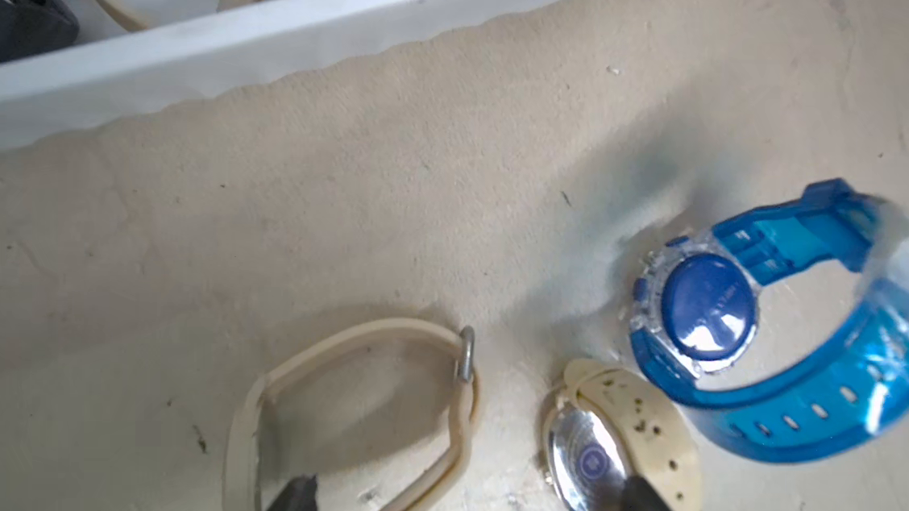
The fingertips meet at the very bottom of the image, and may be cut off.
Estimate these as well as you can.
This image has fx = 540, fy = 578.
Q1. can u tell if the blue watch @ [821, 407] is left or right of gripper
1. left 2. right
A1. 2

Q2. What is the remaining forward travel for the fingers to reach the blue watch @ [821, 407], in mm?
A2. 14 mm

